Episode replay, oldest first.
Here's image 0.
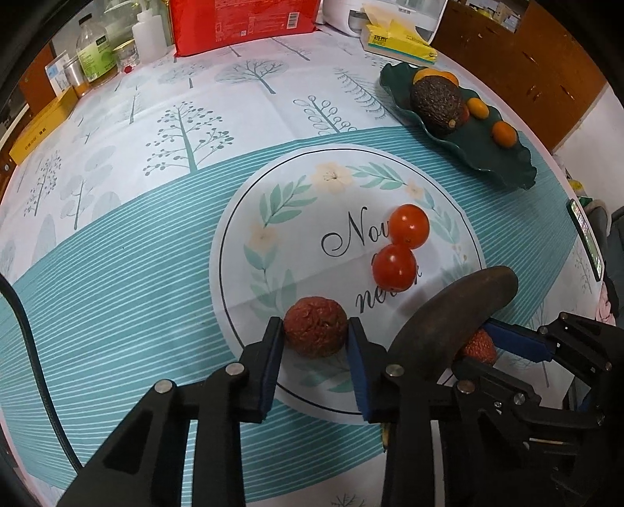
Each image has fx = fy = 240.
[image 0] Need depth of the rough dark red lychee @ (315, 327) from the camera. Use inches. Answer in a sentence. From the look of it, the rough dark red lychee @ (315, 327) is 4.2 in from the camera.
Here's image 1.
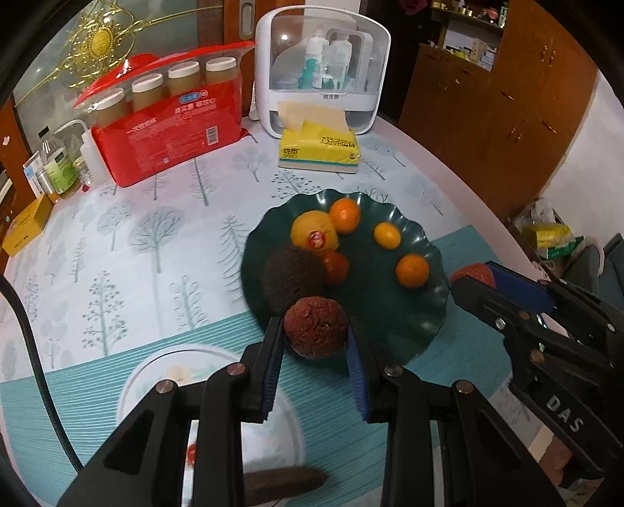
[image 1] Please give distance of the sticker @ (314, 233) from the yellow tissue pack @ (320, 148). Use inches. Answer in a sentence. distance from the sticker @ (314, 233) to the yellow tissue pack @ (320, 148) is roughly 7.4 in
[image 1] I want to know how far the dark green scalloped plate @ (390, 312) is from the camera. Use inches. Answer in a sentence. Relative to the camera, the dark green scalloped plate @ (390, 312) sits at a depth of 9.8 in.
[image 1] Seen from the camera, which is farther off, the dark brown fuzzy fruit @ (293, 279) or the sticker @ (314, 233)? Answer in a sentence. Of the dark brown fuzzy fruit @ (293, 279) and the sticker @ (314, 233), the more remote from the camera is the sticker.
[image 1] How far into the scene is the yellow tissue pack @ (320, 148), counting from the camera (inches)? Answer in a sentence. The photo places the yellow tissue pack @ (320, 148) at a depth of 13.8 in.
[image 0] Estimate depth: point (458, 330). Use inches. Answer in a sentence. Point (458, 330) lies at roughly 4.2 in from the camera.
